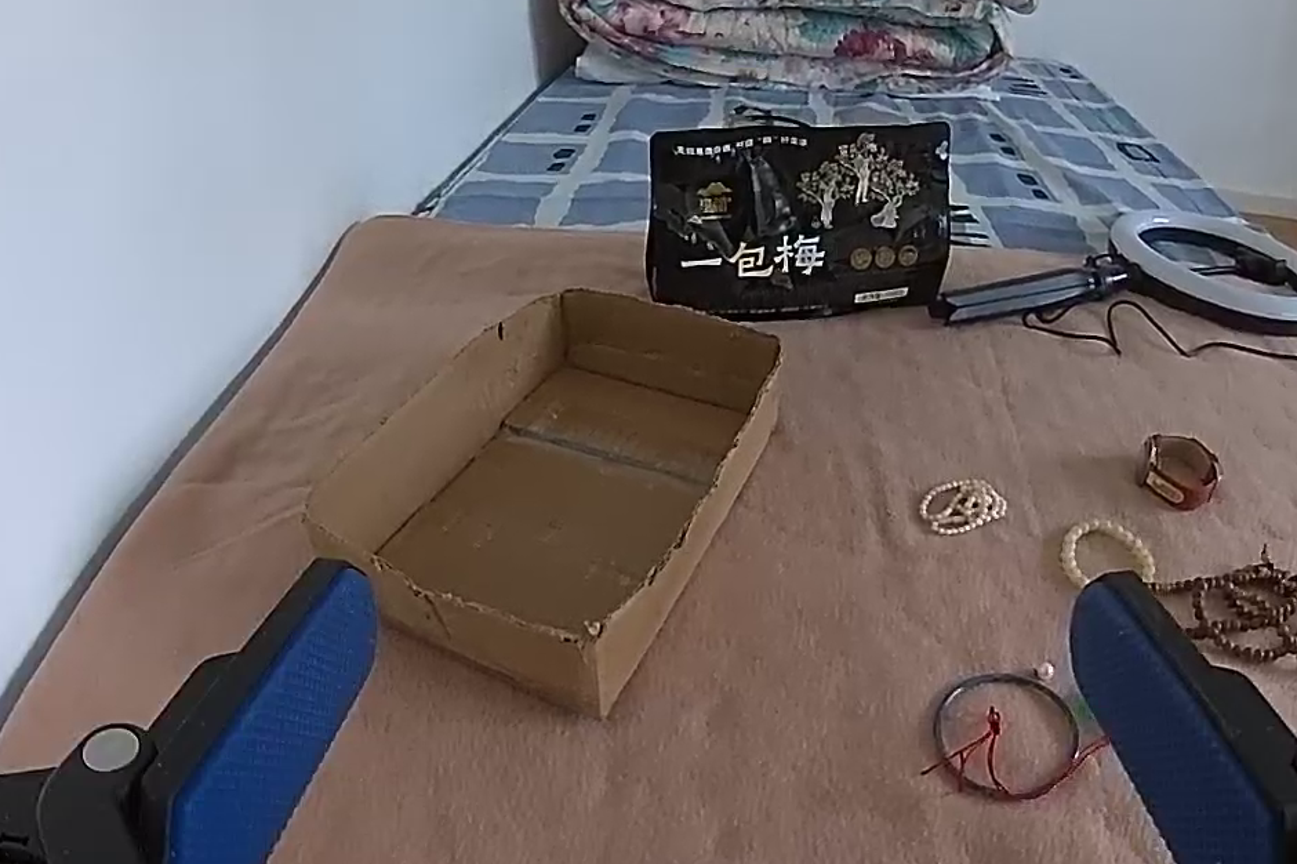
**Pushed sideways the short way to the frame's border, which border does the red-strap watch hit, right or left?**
Right.

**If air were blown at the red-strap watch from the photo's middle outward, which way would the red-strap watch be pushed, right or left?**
Right.

